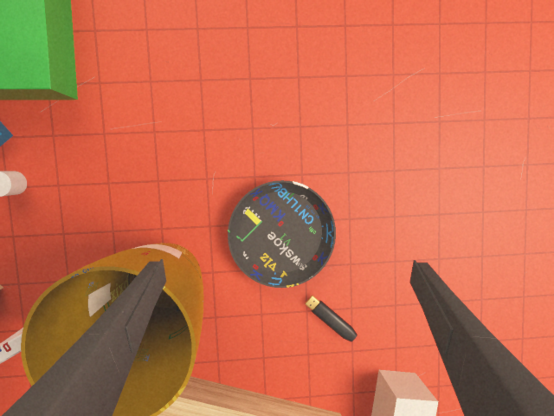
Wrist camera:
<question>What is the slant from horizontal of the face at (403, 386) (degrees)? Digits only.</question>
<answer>90</answer>
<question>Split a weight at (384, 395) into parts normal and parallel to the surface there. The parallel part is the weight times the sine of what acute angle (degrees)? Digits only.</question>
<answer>90</answer>
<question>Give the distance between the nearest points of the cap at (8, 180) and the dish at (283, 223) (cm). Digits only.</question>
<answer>13.3</answer>
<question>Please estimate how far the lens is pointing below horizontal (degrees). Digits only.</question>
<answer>83</answer>
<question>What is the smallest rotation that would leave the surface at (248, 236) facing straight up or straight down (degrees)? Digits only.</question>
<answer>0</answer>
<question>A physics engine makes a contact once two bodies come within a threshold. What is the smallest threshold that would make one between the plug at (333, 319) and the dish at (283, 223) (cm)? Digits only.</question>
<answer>1.6</answer>
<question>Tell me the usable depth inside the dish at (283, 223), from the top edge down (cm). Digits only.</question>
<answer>0.9</answer>
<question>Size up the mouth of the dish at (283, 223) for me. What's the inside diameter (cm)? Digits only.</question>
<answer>6.8</answer>
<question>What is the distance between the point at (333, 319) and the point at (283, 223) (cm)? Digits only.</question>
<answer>7.5</answer>
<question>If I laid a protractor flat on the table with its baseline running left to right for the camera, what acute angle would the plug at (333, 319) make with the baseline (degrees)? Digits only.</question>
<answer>41</answer>
